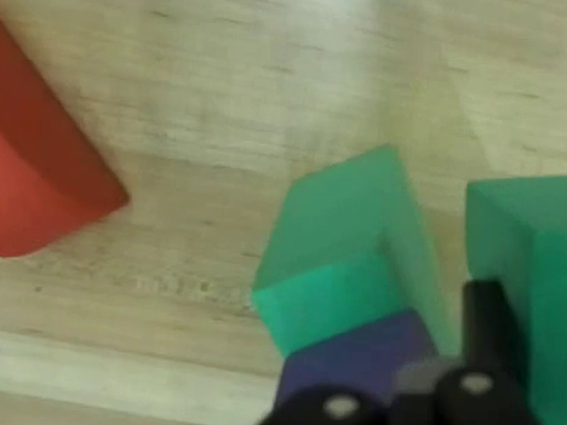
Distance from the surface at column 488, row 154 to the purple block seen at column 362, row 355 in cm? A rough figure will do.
10 cm

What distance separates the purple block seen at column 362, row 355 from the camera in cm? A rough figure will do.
21 cm

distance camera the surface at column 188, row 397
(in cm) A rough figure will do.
34 cm

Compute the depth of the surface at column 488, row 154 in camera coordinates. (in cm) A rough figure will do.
28 cm

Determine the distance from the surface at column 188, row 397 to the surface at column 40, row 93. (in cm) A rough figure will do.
12 cm

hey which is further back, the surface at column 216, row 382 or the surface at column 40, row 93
the surface at column 216, row 382

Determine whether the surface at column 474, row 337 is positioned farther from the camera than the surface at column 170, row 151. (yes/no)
no

